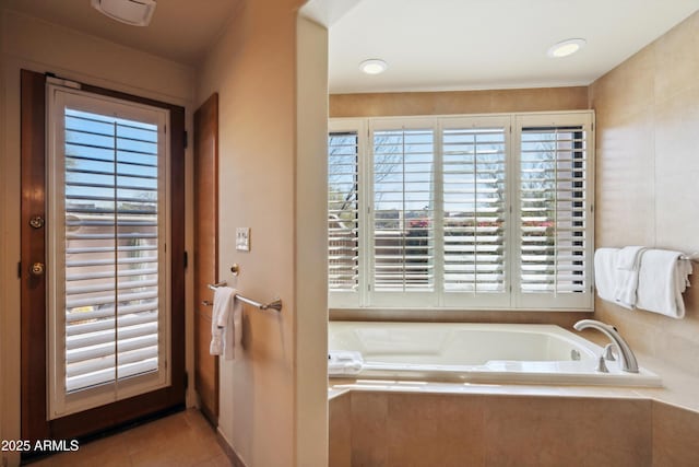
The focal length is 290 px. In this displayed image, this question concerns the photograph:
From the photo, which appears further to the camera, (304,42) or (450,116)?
(450,116)

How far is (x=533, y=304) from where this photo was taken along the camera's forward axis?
2.24 meters

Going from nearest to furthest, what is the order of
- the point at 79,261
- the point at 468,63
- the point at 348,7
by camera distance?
the point at 348,7, the point at 79,261, the point at 468,63

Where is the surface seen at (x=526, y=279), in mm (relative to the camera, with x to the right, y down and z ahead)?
(1373, 355, 2225)

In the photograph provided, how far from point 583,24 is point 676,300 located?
1607mm

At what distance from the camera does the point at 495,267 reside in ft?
7.36

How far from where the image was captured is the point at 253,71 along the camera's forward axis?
4.42 ft

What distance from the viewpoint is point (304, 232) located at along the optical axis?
42.7 inches

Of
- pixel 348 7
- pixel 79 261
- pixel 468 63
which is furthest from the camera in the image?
pixel 468 63

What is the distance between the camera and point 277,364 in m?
1.18

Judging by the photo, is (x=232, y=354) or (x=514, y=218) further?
(x=514, y=218)

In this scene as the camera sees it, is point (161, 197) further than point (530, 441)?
Yes

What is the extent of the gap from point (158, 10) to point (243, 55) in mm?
494

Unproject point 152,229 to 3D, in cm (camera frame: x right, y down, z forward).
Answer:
(-126, -3, 184)

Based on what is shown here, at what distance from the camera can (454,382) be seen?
1.47 metres

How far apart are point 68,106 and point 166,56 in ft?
2.12

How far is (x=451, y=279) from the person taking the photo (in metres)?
2.26

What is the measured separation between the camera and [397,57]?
6.33ft

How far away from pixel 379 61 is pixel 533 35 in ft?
3.04

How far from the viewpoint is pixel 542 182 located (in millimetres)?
2215

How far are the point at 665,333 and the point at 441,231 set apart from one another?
1422 mm

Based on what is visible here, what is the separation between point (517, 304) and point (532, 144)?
4.09 ft

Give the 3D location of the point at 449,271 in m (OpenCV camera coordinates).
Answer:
(0.79, 0.30, 2.27)
